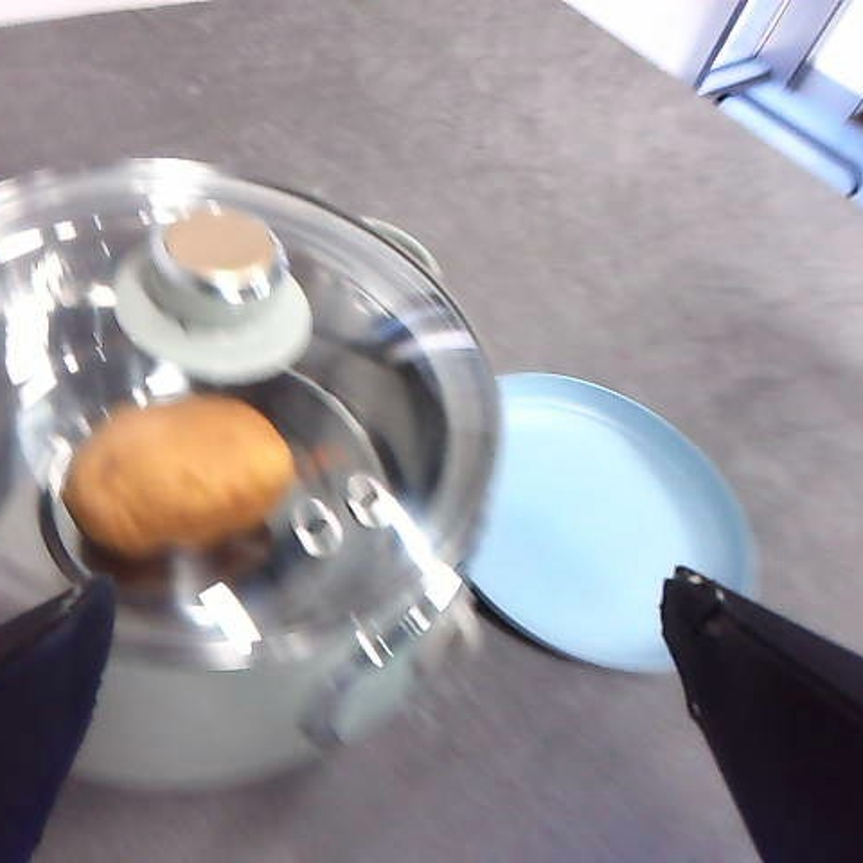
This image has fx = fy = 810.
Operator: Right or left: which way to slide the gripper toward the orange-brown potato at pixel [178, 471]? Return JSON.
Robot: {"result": "left"}
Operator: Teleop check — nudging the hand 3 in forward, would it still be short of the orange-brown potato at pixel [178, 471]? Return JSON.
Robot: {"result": true}
